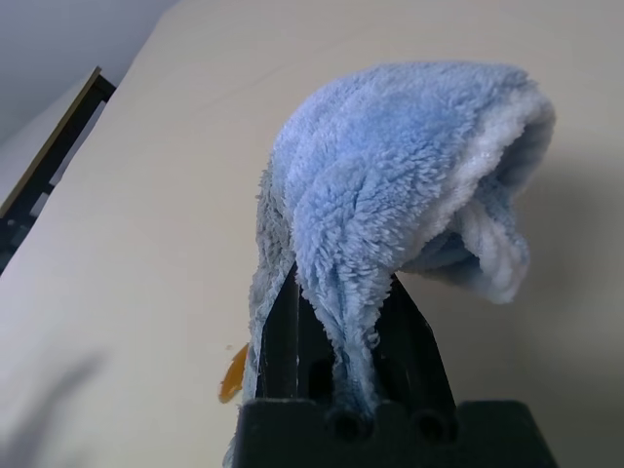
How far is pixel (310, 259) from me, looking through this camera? 0.081 m
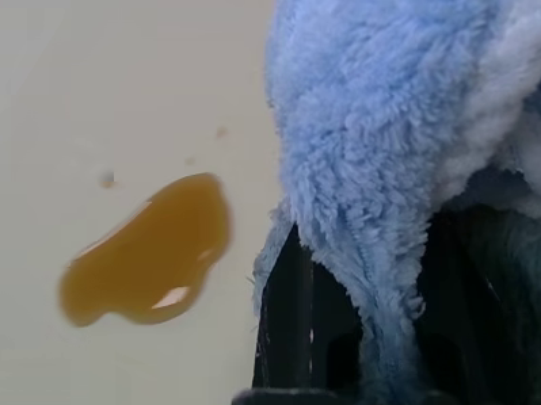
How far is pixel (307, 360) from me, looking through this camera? 0.075 m
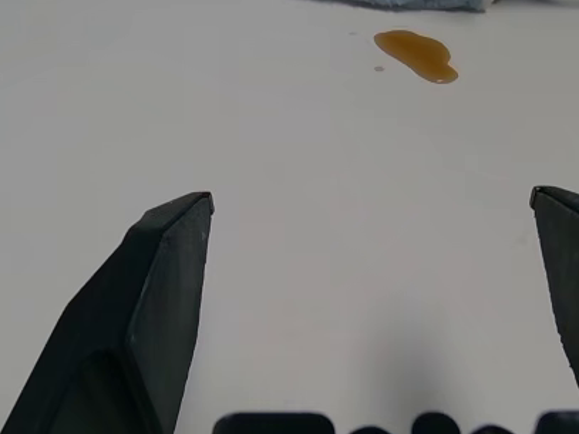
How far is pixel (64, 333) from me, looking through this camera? 0.081 m
